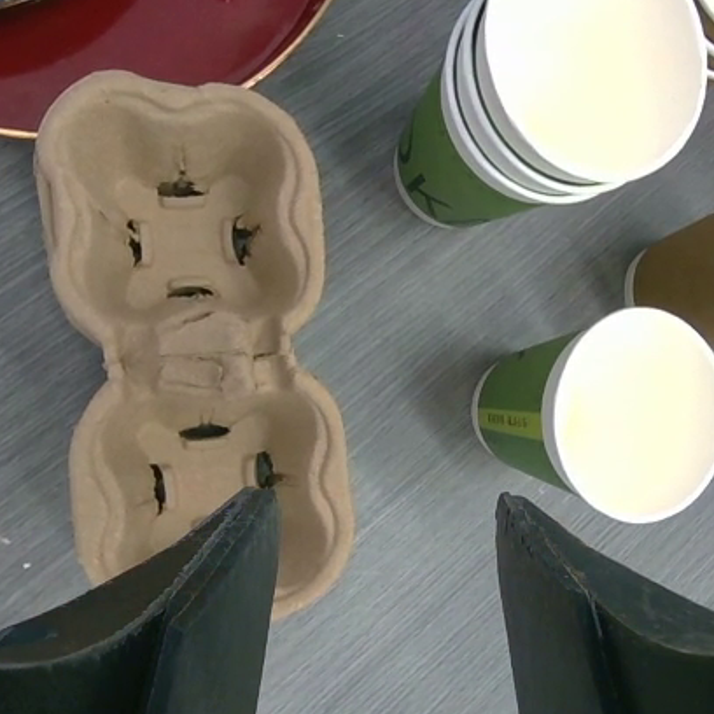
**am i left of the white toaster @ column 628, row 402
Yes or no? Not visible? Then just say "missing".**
missing

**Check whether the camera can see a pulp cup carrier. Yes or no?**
Yes.

